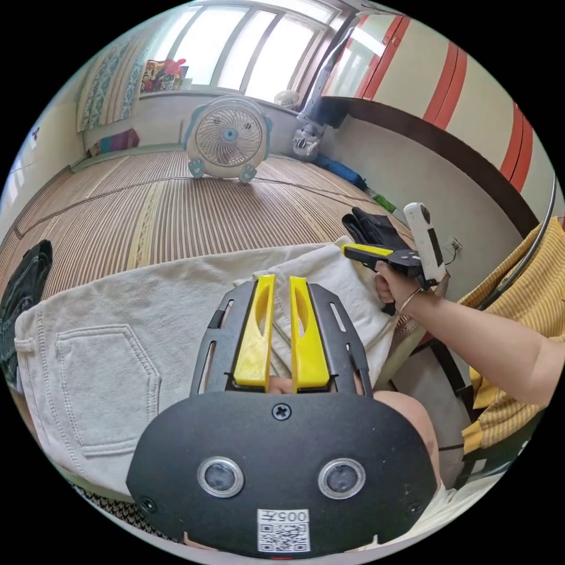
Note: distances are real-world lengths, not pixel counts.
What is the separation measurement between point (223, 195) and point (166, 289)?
0.390 meters

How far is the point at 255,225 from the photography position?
0.397 metres

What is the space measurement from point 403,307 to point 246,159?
2.219 ft

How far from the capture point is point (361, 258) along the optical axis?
27.6 centimetres

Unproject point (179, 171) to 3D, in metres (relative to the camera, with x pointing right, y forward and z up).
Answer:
(-0.446, 0.503, 0.478)

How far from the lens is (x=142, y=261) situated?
22.8cm

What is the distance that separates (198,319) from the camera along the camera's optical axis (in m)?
0.201

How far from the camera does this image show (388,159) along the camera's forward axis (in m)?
1.094

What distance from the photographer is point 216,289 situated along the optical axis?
235 mm

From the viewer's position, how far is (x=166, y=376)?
0.146 metres

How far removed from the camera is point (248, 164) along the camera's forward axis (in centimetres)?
51.6

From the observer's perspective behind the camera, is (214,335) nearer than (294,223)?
Yes

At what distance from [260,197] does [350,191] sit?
87.8 centimetres

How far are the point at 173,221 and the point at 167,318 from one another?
0.254 m

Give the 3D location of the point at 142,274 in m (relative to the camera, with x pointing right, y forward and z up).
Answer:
(-0.207, 0.184, 0.017)

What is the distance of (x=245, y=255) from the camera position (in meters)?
0.277

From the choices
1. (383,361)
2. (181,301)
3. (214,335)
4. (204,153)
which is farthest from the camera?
(204,153)

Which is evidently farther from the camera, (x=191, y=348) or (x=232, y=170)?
(x=232, y=170)

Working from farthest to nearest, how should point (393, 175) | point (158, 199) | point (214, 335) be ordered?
point (393, 175)
point (158, 199)
point (214, 335)

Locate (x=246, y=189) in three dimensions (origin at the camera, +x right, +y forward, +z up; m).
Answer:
(-0.144, 0.529, 0.349)

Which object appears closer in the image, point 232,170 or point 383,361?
point 383,361

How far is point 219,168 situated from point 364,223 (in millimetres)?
564

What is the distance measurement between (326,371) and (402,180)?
1750 millimetres
